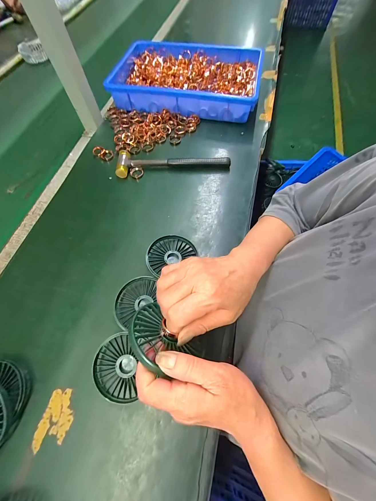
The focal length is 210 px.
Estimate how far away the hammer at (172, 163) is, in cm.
44.5
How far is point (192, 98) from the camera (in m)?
0.510
